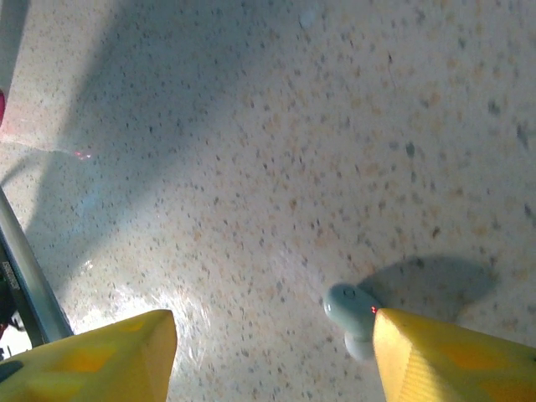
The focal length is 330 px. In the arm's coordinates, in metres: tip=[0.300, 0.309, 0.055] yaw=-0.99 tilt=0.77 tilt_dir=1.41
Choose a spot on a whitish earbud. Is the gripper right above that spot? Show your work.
Whitish earbud: pixel (350, 307)
Where the gripper would land: (334, 296)
Error right in the picture ≈ 0.006 m
Error up in the picture ≈ -0.003 m
Picture right, in the arm's axes = (cos(yaw), sin(yaw)) = (cos(-0.99), sin(-0.99)) = (0.549, -0.836)
Picture up, in the arm's axes = (-sin(yaw), cos(yaw)) = (0.836, 0.549)
Move = error right * picture right + error up * picture up = 0.006 * (0.549, -0.836) + (-0.003) * (0.836, 0.549) = (0.001, -0.007) m
New position = tip + move = (0.300, 0.309) + (0.001, -0.007) = (0.301, 0.302) m
Distance to move = sqrt(0.001^2 + (-0.007)^2) = 0.007 m
Lined up (within 0.02 m)? 0.007 < 0.02, so yes
